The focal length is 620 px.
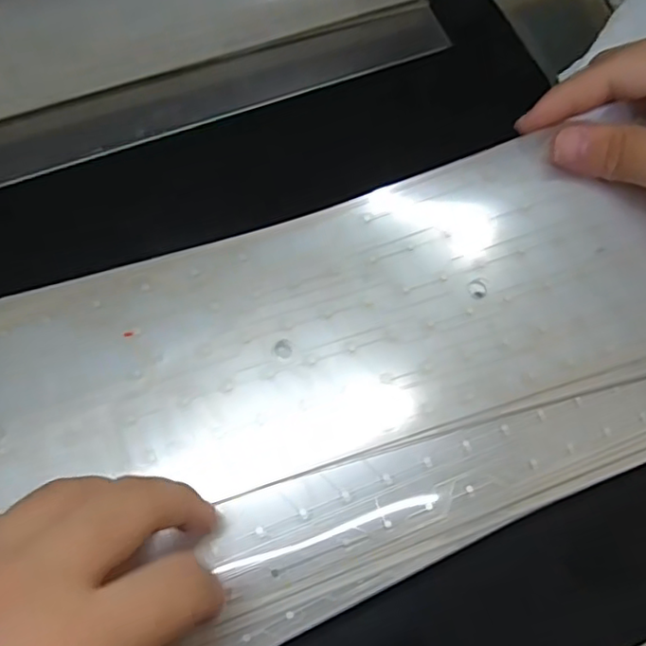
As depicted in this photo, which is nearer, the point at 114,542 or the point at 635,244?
the point at 114,542

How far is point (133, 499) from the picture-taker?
0.638 ft

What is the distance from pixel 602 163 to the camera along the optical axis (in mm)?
275

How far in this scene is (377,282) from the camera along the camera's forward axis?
0.285 meters

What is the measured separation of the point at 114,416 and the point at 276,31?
239 millimetres

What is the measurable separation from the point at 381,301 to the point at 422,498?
8.8cm

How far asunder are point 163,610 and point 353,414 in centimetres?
11.6

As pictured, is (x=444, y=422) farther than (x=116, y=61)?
No

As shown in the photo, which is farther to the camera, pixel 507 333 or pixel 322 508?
pixel 507 333

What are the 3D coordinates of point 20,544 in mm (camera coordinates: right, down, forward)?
(-86, 63, 174)

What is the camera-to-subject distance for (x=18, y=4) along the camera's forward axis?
0.366 metres

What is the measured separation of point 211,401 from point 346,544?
8.1 centimetres

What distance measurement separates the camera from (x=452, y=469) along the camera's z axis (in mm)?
257

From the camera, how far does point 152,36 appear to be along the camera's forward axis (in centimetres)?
36.2

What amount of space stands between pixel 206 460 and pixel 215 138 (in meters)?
0.331

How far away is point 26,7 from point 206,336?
9.27 inches

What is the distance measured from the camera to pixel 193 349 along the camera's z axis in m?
0.272

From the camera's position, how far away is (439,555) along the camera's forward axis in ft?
0.810

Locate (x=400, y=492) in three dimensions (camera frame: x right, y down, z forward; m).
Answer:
(0.032, 0.071, 0.253)

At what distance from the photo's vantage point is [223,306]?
278 mm

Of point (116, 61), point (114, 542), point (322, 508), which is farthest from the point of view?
point (116, 61)

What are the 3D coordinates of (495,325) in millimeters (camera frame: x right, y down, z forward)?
(78, 2, 278)

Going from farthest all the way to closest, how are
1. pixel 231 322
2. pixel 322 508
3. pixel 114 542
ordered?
pixel 231 322
pixel 322 508
pixel 114 542
